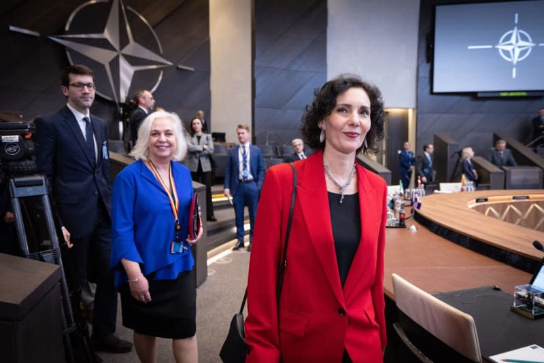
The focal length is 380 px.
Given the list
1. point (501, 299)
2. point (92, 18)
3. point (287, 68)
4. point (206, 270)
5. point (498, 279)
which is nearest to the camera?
point (501, 299)

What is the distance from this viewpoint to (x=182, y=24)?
9.49m

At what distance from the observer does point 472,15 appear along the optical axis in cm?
1174

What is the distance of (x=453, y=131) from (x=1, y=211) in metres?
12.4

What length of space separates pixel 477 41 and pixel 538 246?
1224cm

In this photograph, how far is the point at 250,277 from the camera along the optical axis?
1273 mm

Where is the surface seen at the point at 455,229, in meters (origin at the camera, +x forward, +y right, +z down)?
(2.78, 1.34, 0.35)

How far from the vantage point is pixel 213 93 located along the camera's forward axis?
1119cm

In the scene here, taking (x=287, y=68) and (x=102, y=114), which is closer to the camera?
(x=102, y=114)

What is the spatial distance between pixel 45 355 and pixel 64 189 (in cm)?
134

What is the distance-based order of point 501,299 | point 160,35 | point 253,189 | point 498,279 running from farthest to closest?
point 160,35 → point 253,189 → point 498,279 → point 501,299

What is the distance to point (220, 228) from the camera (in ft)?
19.0

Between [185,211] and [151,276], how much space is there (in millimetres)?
354

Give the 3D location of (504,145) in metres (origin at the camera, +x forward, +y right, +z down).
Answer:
(9.41, 5.70, -0.88)

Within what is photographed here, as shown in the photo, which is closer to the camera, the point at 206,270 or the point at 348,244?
the point at 348,244

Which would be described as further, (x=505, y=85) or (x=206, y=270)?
(x=505, y=85)

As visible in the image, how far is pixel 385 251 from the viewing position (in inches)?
102

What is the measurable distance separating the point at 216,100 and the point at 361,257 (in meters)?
10.5

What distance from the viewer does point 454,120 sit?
12.2m

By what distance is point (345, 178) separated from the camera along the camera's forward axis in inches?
53.4

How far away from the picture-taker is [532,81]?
38.4ft

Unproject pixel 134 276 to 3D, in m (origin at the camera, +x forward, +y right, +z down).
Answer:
(1.75, -0.63, 0.43)

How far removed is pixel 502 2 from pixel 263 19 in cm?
737
